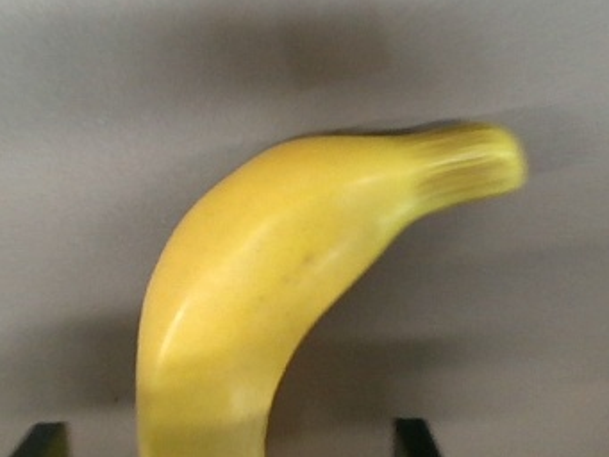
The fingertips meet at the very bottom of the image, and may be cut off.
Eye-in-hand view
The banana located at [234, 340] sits 0.033 metres from the gripper's fingertips.
